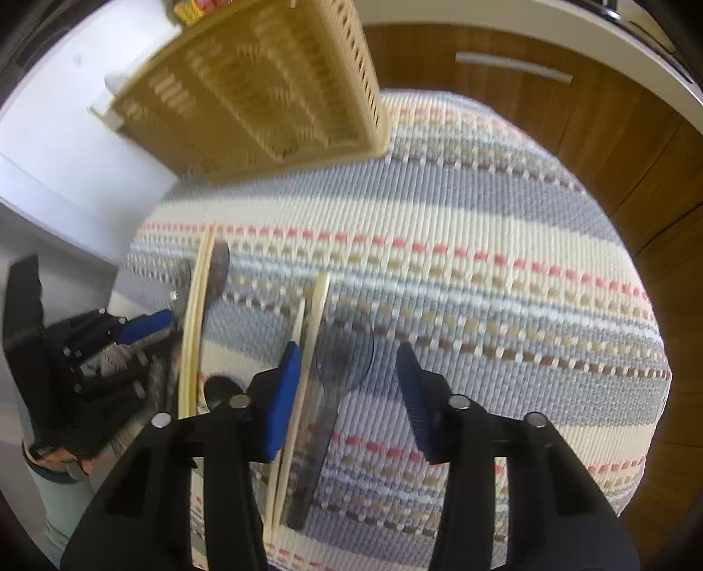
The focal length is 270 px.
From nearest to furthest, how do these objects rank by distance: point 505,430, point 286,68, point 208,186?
point 505,430 < point 286,68 < point 208,186

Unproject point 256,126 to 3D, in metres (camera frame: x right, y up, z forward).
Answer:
(-0.065, 0.109, 0.154)

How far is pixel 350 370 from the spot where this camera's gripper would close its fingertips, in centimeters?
2.9

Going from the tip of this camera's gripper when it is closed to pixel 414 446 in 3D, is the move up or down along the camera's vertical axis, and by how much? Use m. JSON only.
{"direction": "down", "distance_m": 0.056}

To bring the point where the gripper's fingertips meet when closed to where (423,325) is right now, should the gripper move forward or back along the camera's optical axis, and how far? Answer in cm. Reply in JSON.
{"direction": "forward", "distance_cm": 2.0}

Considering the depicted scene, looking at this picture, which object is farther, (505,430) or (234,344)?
(234,344)

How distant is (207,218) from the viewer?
22.8 cm

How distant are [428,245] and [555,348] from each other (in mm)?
103

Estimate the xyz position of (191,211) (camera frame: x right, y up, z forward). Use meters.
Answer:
(-0.166, 0.077, 0.239)

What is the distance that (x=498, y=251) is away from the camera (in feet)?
0.477

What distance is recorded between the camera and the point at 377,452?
0.137m

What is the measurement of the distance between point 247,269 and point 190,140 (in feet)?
0.389

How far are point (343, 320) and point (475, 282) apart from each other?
83 mm

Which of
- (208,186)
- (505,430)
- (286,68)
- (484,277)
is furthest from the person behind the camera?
(208,186)

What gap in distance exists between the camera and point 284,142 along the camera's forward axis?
17.3 centimetres

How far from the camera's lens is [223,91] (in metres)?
0.117

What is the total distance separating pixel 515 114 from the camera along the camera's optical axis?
249 mm

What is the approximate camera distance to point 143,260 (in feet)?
0.819

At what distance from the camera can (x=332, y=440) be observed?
0.146 meters

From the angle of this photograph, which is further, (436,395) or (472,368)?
(472,368)

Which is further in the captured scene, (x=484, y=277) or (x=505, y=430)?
(x=484, y=277)

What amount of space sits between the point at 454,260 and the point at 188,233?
24.1 cm

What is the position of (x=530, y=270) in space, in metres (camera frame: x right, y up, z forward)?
(0.109, 0.009, 0.137)

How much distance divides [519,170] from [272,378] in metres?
0.197

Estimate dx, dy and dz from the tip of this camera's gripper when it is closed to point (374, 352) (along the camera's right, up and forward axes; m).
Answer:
(0.013, -0.003, 0.024)

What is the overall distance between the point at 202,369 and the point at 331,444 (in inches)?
4.69

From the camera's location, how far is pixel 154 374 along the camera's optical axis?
20.3cm
